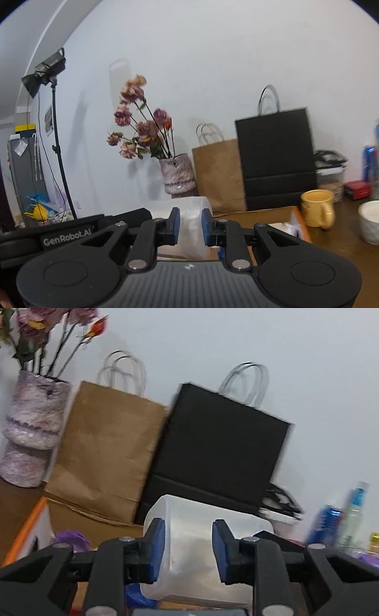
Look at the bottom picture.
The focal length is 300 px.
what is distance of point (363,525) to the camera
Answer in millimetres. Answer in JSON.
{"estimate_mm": 856}

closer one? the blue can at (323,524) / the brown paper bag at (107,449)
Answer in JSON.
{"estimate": "brown paper bag"}

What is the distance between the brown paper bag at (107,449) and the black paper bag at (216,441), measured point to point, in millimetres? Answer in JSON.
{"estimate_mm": 230}

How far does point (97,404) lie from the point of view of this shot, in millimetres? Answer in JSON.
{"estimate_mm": 632}

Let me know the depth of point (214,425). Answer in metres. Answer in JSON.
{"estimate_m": 0.615}

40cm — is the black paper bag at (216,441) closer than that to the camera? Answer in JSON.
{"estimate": false}

